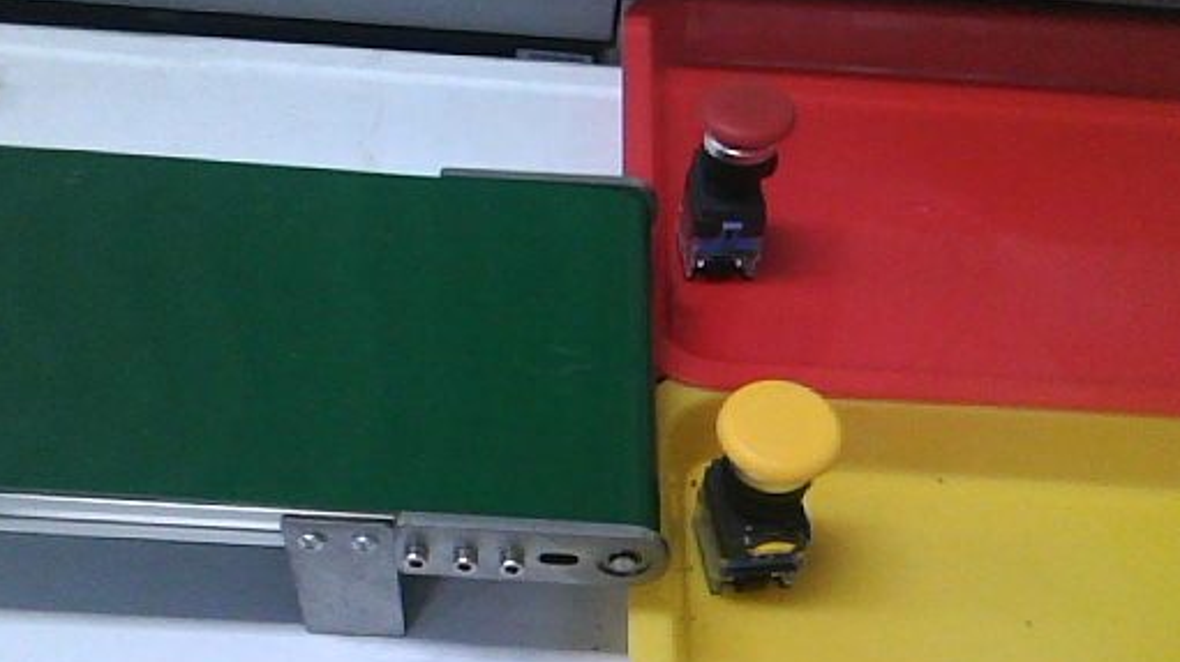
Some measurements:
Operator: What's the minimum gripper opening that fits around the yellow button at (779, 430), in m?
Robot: My estimate is 0.035 m.
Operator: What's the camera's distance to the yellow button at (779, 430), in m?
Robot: Estimated at 0.343 m.
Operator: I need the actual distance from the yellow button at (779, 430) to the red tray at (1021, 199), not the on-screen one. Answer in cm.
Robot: Straight line: 25.8 cm.
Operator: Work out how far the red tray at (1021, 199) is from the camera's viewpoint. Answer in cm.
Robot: Looks like 52.1 cm.
